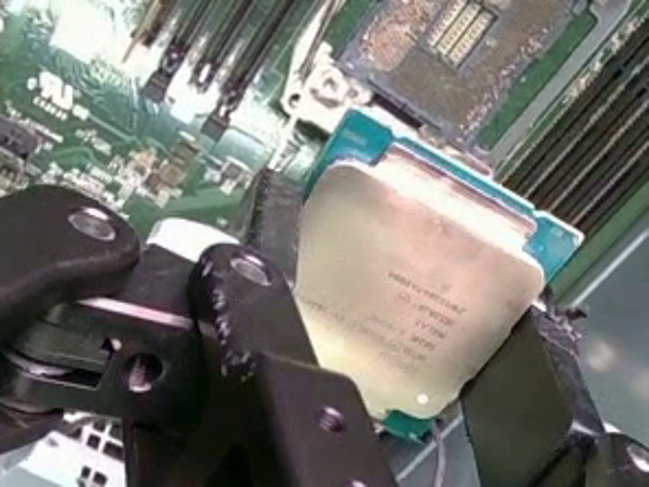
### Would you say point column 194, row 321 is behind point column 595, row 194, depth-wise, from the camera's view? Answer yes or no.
no

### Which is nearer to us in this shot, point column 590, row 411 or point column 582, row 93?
point column 590, row 411

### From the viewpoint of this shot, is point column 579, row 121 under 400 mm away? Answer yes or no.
yes

